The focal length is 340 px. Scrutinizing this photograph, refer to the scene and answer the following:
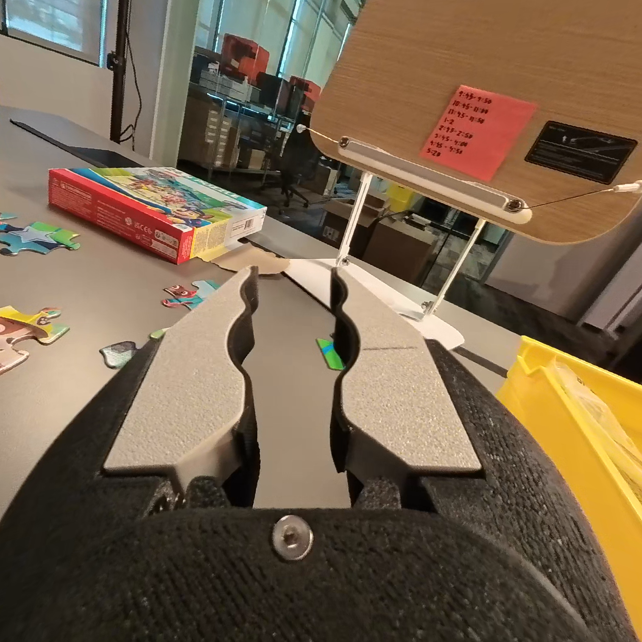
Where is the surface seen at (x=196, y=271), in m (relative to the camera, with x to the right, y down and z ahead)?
(-0.137, -0.054, 0.353)

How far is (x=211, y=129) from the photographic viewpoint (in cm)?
342.0

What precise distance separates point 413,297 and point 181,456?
49.0cm

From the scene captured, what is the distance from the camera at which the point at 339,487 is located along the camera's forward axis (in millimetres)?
203

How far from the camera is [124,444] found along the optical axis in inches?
2.60

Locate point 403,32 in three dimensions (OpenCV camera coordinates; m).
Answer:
(0.089, -0.325, 0.373)

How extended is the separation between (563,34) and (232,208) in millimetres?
386

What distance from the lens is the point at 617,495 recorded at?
4.79 inches

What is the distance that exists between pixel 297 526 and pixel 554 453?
14.7cm

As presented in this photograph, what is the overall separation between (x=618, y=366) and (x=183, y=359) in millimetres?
3083

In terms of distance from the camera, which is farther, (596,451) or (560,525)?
(596,451)

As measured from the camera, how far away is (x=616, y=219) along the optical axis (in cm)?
30.4

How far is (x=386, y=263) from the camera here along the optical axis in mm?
2910

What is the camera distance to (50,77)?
2.397 m

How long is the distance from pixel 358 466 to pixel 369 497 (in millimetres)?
15

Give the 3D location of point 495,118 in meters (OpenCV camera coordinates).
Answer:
(0.168, -0.200, 0.339)

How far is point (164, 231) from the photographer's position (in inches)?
13.33

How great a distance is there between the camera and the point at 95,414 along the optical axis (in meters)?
0.071

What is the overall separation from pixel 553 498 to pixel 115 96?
114.3 centimetres
